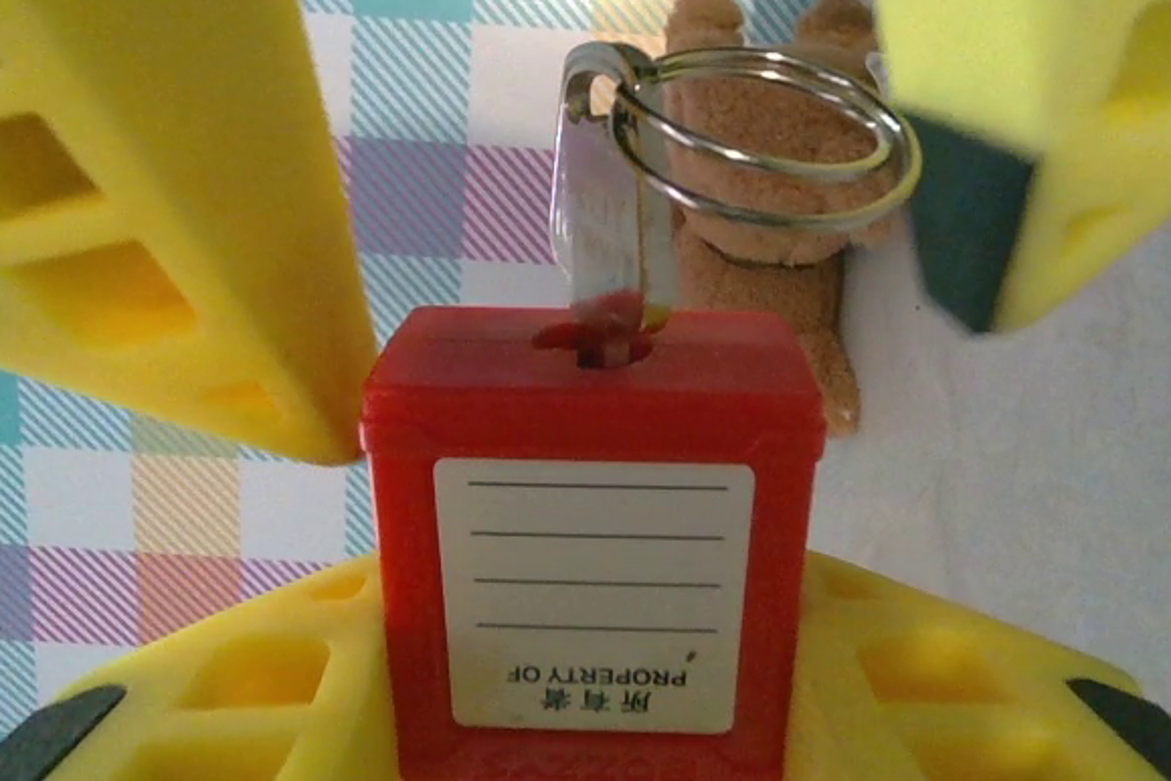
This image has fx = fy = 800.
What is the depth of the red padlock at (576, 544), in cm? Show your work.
Real span ≈ 3.6 cm
Edges: (379, 544), (805, 544)
Apparent span = 805 - 379 = 426 px
Distance from the camera = focal length * real span / apparent span = 800 * 3.6 / 426 = 6.8 cm
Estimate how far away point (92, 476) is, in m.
0.643
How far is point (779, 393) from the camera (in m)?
0.064
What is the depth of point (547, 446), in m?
0.064
